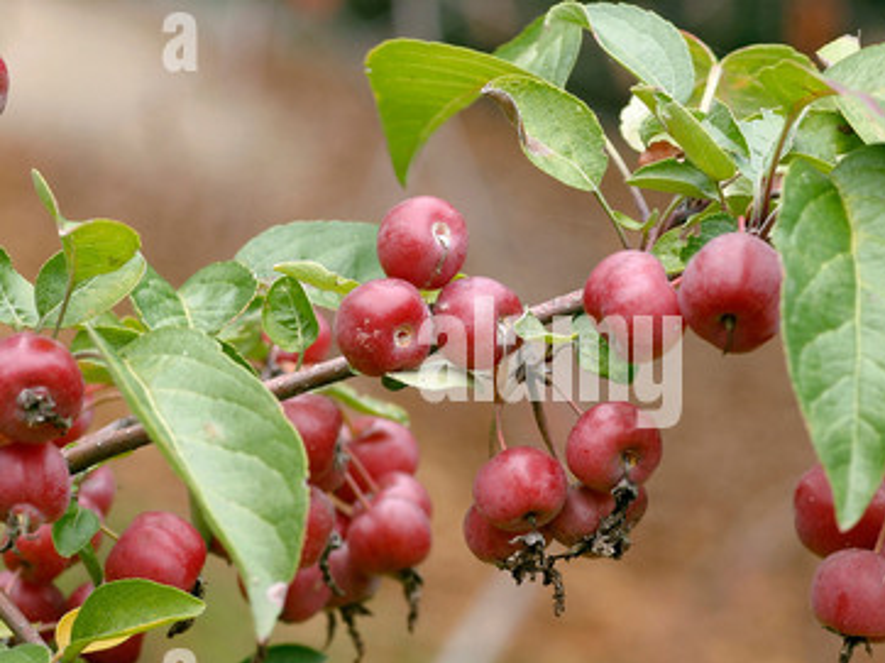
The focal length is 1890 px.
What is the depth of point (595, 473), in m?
0.330
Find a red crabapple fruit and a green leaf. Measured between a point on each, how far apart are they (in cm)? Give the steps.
Red crabapple fruit: at (732, 292), depth: about 30.2 cm
Green leaf: at (864, 307), depth: about 28.6 cm
Difference in the image plane: about 1.9 cm
Depth difference = 30.2 - 28.6 = 1.6 cm
Straight-line distance = sqrt(difference in the image plane^2 + depth difference^2) = sqrt(1.9^2 + 1.6^2) = 2.5 cm
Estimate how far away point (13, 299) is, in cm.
33.8
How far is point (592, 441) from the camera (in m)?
0.329
